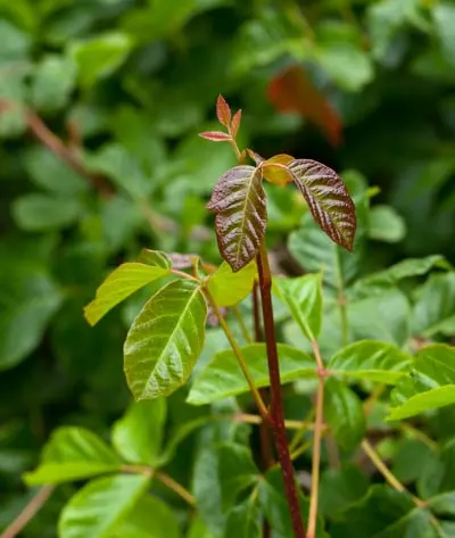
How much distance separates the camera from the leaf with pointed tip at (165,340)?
59.9 cm

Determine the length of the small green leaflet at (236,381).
6.4 cm

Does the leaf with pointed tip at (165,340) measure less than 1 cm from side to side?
no

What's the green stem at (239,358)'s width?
0.3 cm

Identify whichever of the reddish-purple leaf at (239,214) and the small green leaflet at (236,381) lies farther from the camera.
the small green leaflet

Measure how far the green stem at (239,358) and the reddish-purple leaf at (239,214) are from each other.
8.7 cm

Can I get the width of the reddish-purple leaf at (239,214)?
2.6 cm

